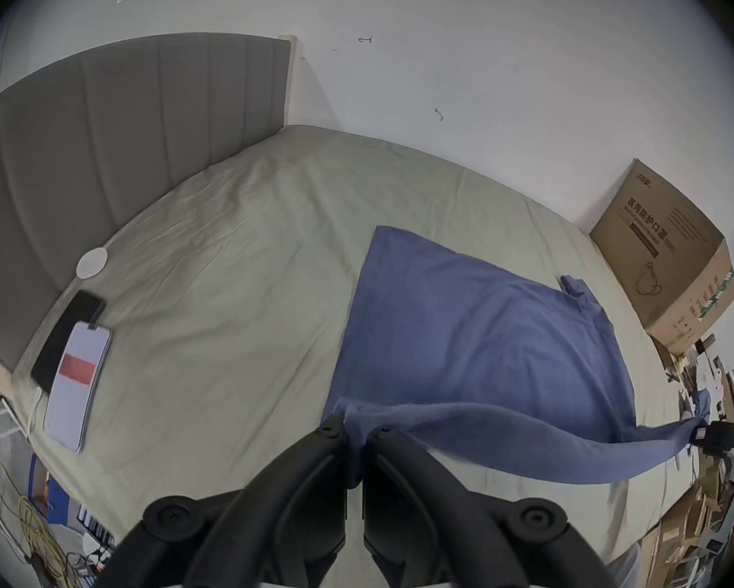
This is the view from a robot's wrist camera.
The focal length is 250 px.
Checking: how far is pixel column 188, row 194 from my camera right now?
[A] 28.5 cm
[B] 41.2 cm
B
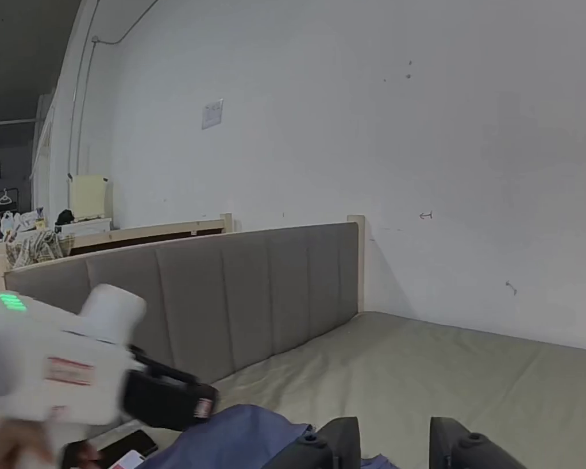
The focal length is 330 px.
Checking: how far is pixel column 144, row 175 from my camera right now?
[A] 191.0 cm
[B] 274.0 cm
B
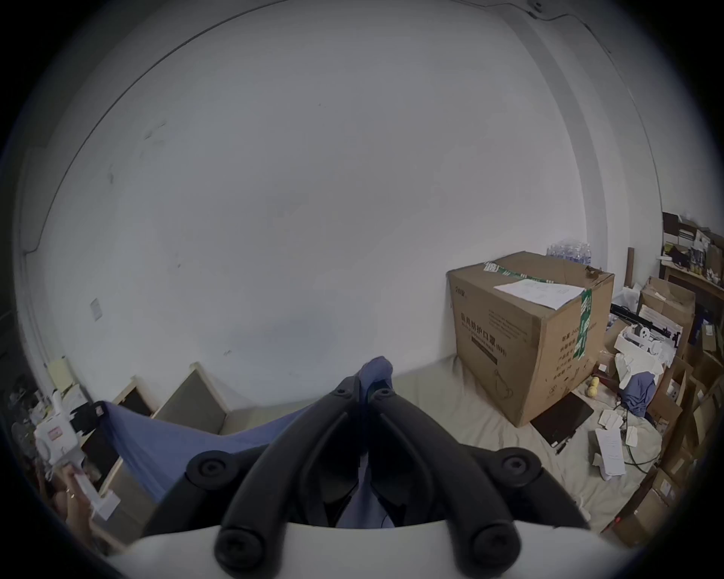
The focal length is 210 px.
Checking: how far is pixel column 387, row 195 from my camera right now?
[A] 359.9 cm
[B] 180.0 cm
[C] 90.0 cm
C
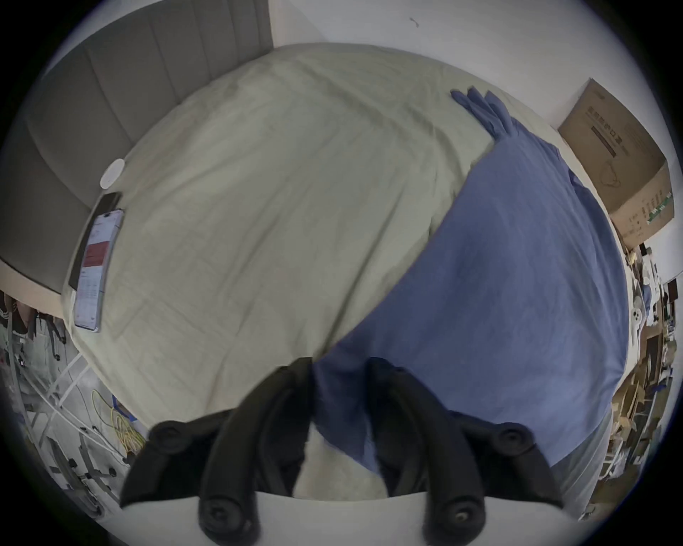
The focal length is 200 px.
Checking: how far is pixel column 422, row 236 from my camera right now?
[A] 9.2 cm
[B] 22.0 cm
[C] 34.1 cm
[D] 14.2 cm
D
